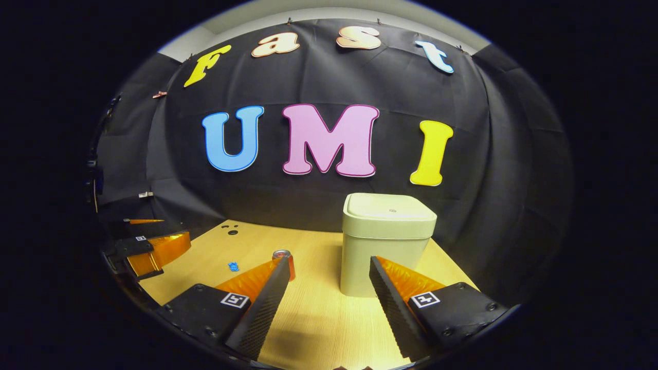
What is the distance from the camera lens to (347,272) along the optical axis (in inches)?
13.11

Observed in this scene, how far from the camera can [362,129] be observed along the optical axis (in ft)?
1.832

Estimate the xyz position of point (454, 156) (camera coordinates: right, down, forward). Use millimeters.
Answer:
(538, -162, 551)

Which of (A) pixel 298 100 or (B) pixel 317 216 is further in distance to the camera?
(B) pixel 317 216

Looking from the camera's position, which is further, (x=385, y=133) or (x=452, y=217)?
(x=452, y=217)

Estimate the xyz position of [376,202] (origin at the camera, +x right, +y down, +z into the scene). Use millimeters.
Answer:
(113, 36, 394)

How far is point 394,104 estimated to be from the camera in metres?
0.510

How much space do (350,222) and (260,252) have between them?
0.441 m

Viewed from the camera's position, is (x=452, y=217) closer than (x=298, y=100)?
No

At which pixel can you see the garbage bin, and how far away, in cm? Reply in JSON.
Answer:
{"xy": [385, 244], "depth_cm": 30.3}

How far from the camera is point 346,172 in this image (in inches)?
24.63

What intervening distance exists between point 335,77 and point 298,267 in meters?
0.784

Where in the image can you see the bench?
[313, 324]

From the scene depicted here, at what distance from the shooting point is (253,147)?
1.933ft

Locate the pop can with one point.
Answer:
(292, 269)

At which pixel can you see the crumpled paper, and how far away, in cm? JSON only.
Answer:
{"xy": [233, 266], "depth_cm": 43.0}

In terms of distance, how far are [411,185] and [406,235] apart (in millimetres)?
397

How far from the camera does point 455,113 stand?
479 mm

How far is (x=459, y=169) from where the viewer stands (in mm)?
569

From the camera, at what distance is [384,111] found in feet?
1.721

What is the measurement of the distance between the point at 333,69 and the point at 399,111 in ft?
1.043
